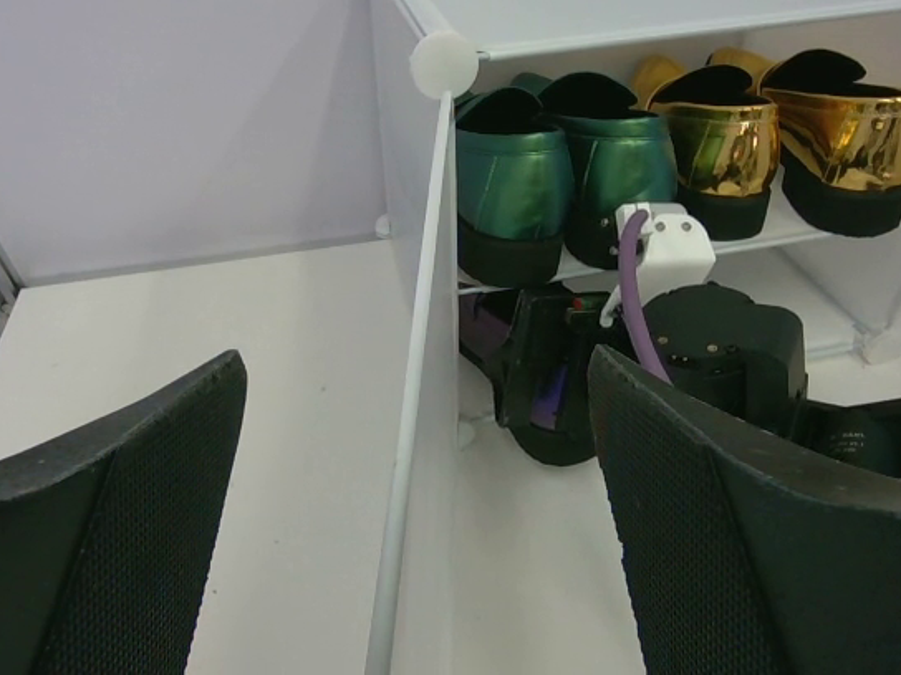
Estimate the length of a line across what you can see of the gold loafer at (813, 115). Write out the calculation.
Actual size: about 13.6 cm
Endpoints: (812, 223), (815, 49)
Size in the image = sqrt((815 - 812)^2 + (223 - 49)^2) = 174 px
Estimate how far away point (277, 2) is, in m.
0.607
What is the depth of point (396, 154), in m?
0.585
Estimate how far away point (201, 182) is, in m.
0.714
